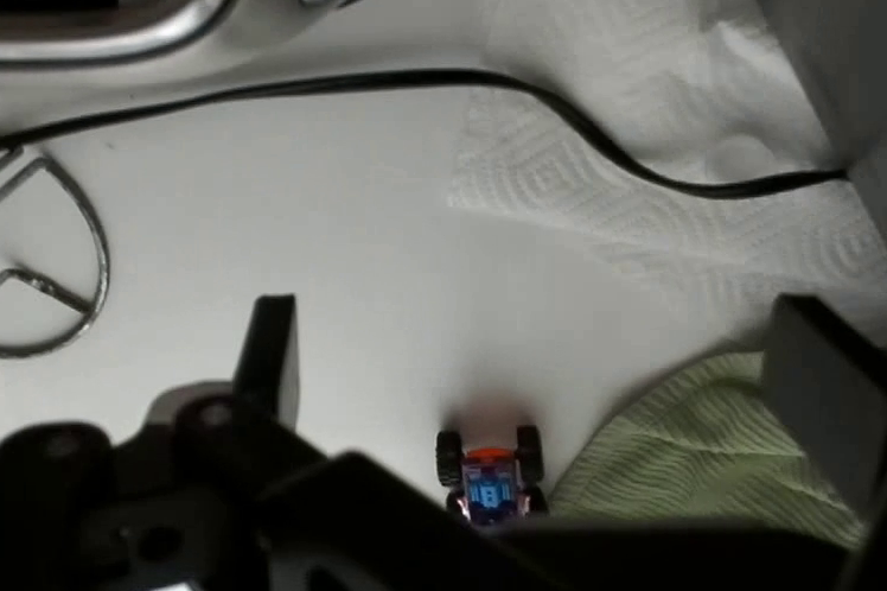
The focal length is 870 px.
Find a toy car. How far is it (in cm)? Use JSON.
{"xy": [493, 476], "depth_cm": 43.2}
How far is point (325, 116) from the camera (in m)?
0.386
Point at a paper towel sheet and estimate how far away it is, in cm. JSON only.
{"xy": [626, 21], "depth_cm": 35.2}
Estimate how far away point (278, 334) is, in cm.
14.0
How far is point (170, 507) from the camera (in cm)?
11.1
